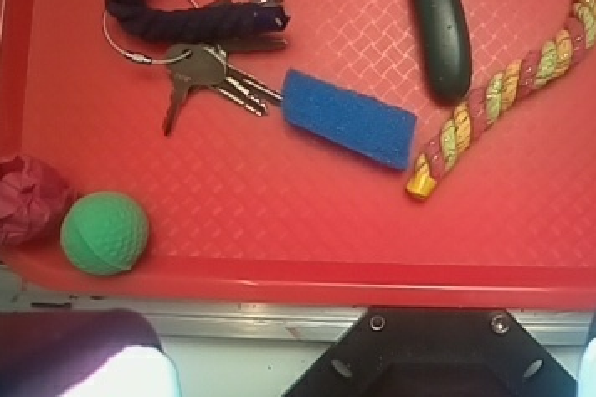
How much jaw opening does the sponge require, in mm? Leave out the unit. 28
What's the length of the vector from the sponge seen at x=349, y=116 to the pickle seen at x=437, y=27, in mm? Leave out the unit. 63
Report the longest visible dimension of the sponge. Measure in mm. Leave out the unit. 71
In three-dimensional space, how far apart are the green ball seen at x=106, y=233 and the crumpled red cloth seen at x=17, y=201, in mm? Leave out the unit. 48
